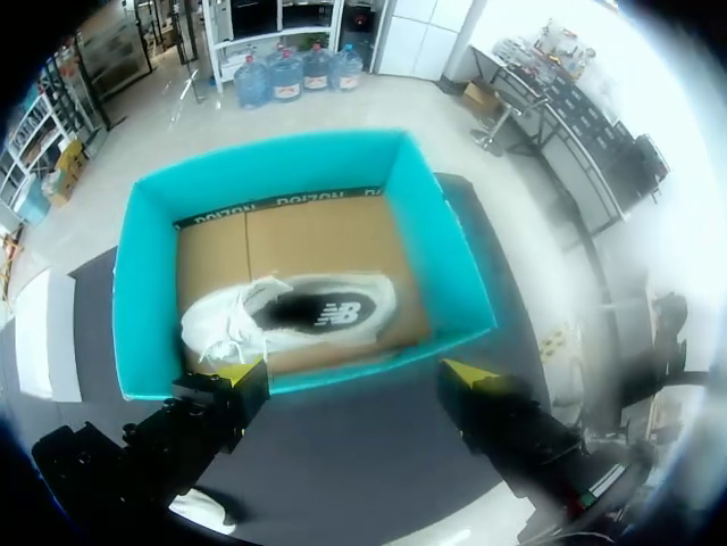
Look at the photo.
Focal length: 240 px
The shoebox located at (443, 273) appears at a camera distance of 299 millimetres.
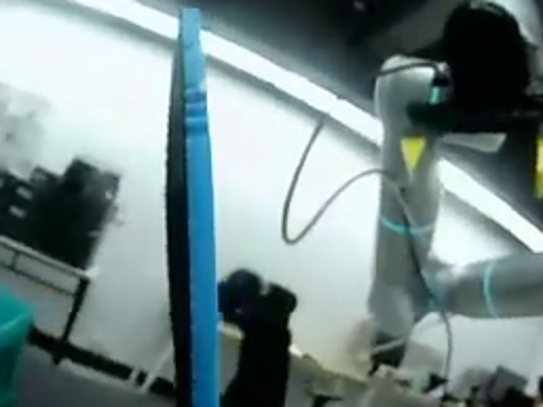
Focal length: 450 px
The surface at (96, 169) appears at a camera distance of 2646 millimetres.
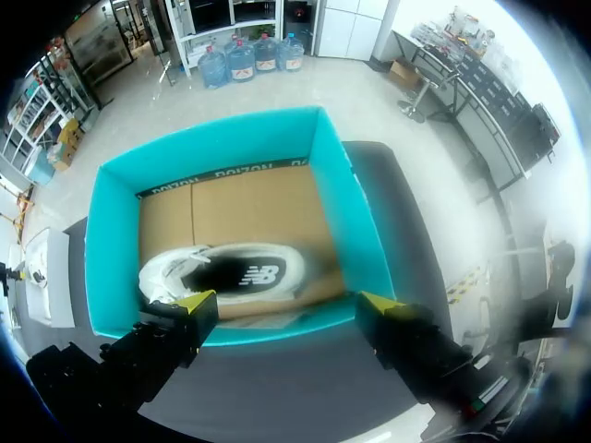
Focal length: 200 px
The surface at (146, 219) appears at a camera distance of 339 millimetres.
